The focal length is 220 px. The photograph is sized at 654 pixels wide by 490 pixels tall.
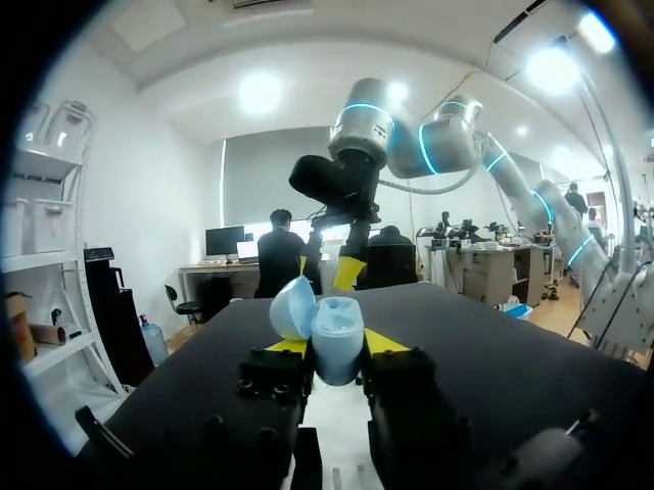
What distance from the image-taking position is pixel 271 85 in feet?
5.31

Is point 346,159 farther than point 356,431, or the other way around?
point 346,159

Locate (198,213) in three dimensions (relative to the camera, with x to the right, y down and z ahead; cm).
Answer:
(-183.5, -47.8, 240.9)

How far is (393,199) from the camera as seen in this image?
282.2 centimetres

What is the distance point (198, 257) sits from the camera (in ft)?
7.80

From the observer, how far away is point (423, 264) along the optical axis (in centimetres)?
267.6

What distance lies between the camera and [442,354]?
26.5 cm

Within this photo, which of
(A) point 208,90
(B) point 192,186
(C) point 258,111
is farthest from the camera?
(B) point 192,186

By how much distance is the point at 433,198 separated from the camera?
2.73m

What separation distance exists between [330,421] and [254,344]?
237 mm

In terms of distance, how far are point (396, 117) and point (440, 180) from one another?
2.89 m

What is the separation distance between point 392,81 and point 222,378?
253.2 centimetres

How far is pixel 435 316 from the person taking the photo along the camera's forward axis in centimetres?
41.0

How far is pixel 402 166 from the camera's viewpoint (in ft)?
1.17

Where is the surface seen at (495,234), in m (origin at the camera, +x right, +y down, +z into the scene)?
(1.928, -0.189, 2.102)

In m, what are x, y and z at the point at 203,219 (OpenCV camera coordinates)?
(-1.822, -0.409, 2.527)

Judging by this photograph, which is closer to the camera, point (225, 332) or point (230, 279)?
point (225, 332)

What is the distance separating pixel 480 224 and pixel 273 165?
3093 mm

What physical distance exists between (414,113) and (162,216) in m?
3.26

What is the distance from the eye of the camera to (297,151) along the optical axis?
2640 mm

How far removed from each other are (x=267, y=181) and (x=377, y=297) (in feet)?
8.19

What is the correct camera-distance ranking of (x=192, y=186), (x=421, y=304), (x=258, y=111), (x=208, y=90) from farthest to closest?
(x=192, y=186) > (x=258, y=111) > (x=208, y=90) > (x=421, y=304)

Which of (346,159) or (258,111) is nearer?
(346,159)
